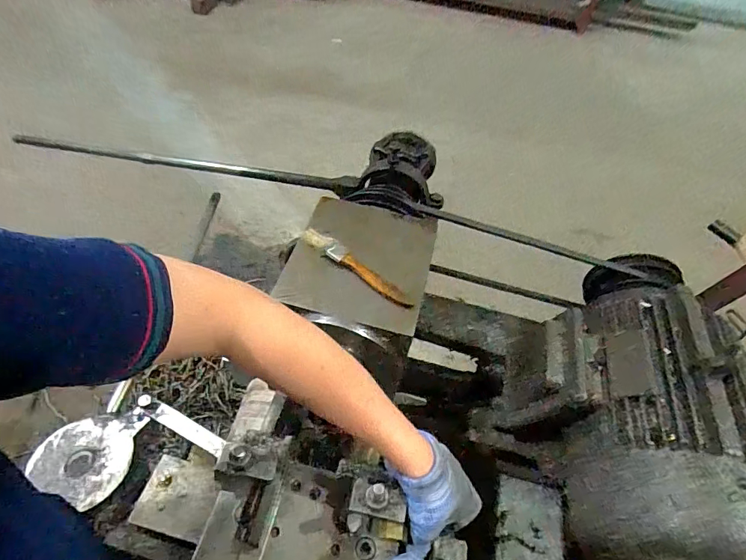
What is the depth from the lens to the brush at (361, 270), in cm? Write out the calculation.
Edge pixels: (305, 230), (414, 305)
Physical size across the view ≈ 14.6 cm
Size in the image = √((414 − 305)² + (305 − 230)²) = 132 px
Focal length ≈ 420 px
Depth = focal length × physical size / size in the image = 420 × 14.6 / 132 = 46.5 cm
